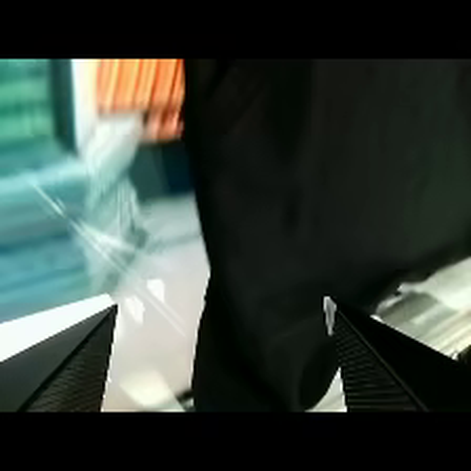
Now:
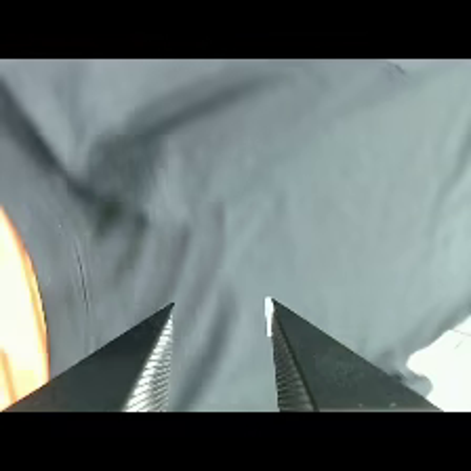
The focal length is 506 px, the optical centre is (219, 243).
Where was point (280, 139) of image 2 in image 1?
out of view
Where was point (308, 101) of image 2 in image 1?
out of view
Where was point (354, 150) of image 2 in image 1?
out of view
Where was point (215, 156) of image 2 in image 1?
out of view
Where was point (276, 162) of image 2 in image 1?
out of view
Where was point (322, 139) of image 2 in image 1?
out of view
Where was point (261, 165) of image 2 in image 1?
out of view
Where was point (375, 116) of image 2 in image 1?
out of view
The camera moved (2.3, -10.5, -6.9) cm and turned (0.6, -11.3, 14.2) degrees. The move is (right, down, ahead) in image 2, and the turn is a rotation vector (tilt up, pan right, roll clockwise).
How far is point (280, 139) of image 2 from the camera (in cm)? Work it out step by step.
Match in image 1: out of view, so can't triangulate
Depth ~ 29.3 cm
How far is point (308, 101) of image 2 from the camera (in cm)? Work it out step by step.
Match in image 1: out of view, so can't triangulate
Depth ~ 29.6 cm
